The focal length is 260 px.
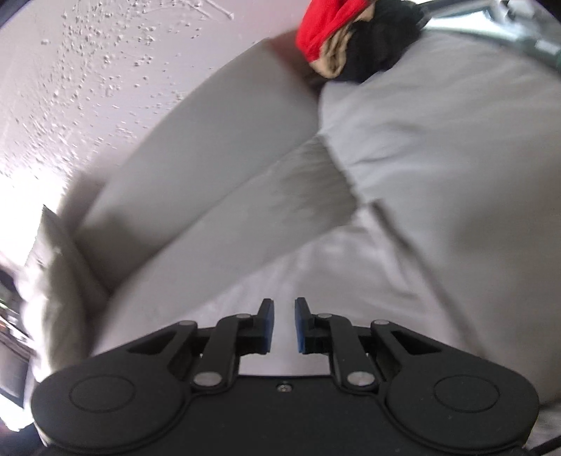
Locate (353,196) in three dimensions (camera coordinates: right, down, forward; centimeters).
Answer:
(8.3, -6.0, 32.1)

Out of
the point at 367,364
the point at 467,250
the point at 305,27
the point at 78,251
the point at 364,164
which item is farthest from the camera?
the point at 78,251

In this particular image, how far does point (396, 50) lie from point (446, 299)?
35.2cm

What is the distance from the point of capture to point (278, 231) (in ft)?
1.161

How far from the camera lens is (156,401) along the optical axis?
0.044 m

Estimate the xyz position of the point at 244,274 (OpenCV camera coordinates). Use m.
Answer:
(-0.056, 0.040, 0.338)

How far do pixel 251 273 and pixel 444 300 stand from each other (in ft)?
0.769

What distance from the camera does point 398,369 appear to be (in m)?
0.061

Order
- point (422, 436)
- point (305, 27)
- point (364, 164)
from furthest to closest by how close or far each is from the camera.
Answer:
point (305, 27)
point (364, 164)
point (422, 436)

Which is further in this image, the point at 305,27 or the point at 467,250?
the point at 305,27

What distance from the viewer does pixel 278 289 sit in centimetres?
27.2

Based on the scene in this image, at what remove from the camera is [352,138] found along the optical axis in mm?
331

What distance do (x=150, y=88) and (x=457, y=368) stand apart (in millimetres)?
798

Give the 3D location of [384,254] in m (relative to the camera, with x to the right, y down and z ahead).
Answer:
(0.086, 0.010, 0.219)

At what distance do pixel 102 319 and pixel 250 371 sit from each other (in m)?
0.730

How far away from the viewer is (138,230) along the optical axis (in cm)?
65.6

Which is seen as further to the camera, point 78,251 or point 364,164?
point 78,251

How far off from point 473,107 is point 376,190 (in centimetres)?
13.9

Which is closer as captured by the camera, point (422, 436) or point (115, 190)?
point (422, 436)

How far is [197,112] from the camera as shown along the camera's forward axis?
50.9 cm

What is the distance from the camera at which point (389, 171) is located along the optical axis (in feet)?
0.804

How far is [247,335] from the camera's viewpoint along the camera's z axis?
0.292ft

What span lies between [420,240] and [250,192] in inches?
13.76
